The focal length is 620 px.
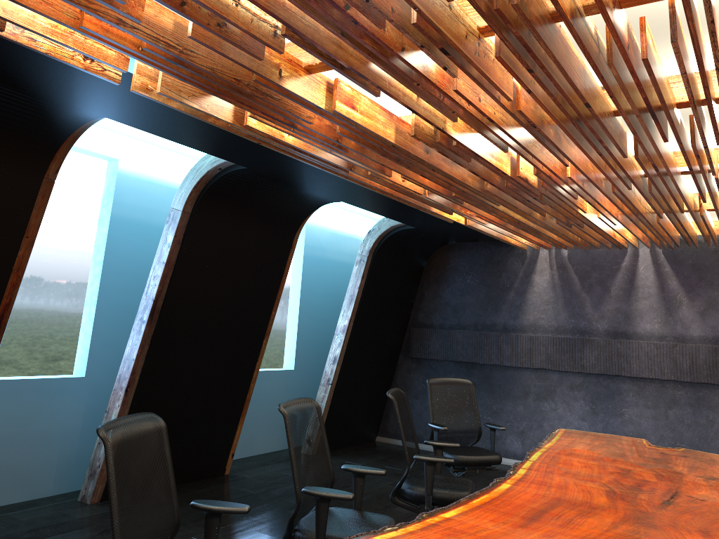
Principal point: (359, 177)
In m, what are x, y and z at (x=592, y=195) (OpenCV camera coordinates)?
(2.02, 0.16, 5.35)

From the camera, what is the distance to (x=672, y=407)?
753cm

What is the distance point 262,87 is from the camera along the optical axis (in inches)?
137

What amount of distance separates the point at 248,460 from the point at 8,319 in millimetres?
4119

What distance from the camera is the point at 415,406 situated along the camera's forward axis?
9315 mm

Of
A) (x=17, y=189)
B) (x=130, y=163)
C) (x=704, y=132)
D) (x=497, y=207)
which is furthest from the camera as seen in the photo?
(x=130, y=163)

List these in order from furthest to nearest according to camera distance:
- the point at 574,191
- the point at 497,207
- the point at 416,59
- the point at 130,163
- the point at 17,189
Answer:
the point at 130,163
the point at 497,207
the point at 574,191
the point at 17,189
the point at 416,59

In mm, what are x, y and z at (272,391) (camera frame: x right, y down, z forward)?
(-1184, 2911, 8342)

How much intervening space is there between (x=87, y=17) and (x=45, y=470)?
15.8ft

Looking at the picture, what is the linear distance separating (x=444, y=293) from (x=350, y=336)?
1824 millimetres

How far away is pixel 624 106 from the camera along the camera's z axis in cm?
338

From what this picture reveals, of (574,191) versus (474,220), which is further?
(474,220)

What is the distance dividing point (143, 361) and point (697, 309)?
21.3 feet

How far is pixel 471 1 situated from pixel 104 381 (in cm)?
566

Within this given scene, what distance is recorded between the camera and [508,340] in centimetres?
877

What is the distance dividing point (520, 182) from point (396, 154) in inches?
47.5

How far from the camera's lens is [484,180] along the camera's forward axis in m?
4.99

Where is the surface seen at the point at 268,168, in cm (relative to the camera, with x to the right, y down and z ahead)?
(-82, -8, 554)

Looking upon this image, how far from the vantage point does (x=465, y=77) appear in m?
3.30

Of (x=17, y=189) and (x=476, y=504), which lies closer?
(x=476, y=504)

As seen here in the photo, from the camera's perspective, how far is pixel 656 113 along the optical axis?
340cm

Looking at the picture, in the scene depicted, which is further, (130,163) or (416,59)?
(130,163)

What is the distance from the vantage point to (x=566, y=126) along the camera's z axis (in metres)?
3.67
